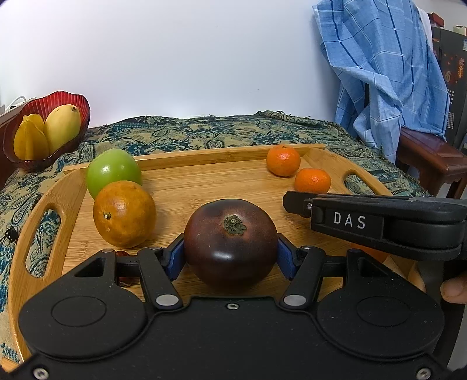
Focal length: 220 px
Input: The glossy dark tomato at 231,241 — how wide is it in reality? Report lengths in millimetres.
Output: roughly 57 millimetres
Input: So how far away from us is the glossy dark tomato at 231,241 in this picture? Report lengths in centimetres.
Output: Its depth is about 11.7 centimetres.
